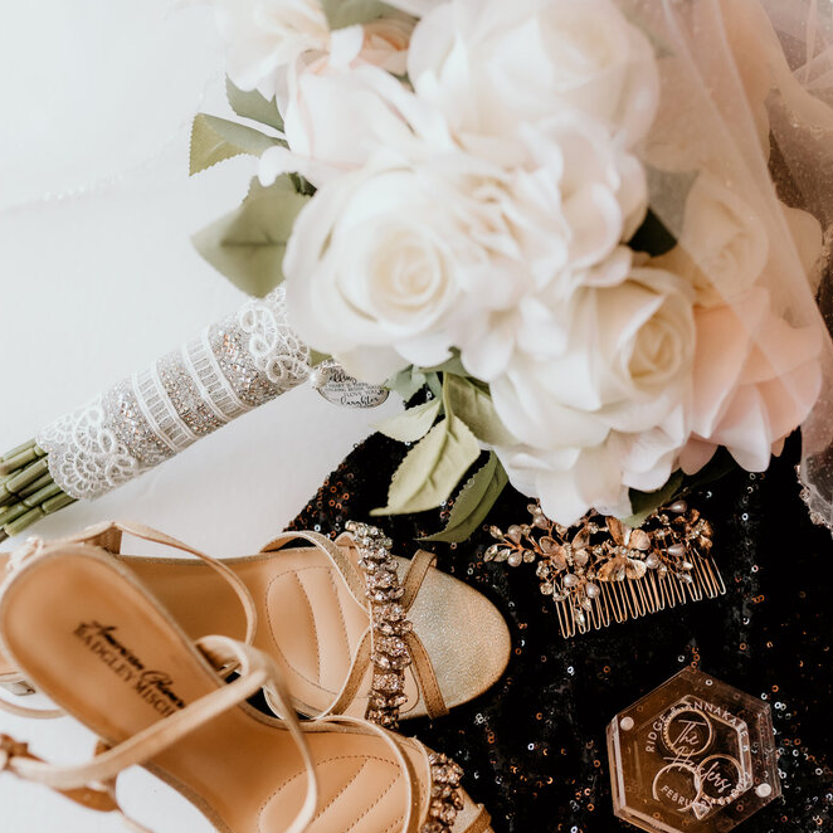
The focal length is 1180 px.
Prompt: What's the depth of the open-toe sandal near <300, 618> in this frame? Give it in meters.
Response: 0.467

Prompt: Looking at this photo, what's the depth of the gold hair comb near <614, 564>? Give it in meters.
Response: 0.486

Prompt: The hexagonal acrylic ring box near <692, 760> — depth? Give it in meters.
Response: 0.466

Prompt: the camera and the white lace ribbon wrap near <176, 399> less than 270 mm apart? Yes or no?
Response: No.

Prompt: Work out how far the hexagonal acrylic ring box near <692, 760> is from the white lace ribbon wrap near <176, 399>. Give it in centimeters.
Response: 25.2

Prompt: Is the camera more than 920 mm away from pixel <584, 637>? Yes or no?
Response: No.

